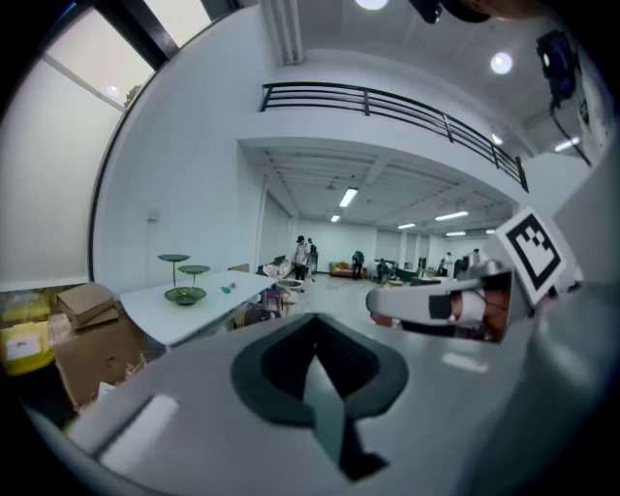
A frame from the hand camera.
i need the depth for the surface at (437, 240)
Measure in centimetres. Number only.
531.9

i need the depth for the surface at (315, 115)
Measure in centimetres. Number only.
144.3

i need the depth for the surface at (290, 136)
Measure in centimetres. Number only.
147.4

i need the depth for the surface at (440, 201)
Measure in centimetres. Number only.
283.5

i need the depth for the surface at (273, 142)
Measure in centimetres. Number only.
160.9

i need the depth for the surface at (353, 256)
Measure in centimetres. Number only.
581.3

